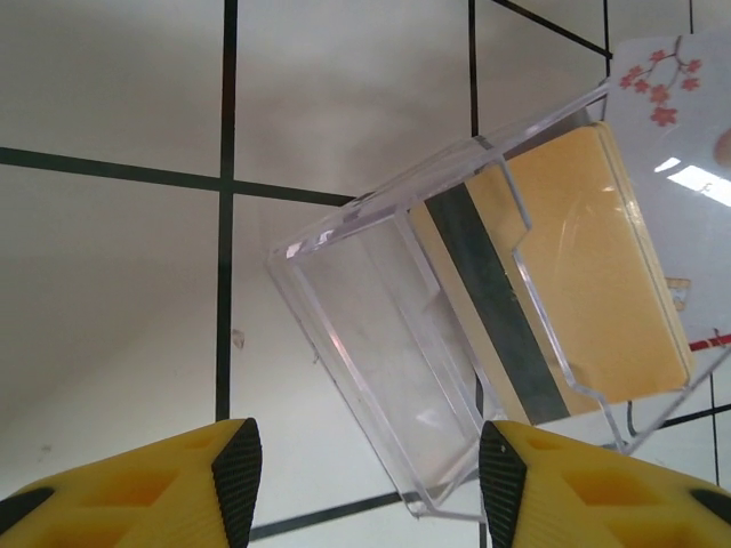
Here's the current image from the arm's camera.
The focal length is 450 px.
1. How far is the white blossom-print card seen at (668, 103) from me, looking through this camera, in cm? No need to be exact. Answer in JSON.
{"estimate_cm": 13}
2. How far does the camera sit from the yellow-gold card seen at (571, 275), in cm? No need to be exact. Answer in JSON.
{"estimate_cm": 13}
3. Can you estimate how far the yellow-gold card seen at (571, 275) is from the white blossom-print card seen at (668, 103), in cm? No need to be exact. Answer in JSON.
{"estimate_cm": 5}
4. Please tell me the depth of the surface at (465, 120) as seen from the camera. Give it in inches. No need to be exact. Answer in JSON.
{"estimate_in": 7}
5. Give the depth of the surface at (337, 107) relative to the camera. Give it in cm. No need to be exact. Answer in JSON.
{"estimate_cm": 15}
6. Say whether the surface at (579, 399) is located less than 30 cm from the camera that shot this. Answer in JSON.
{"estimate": true}
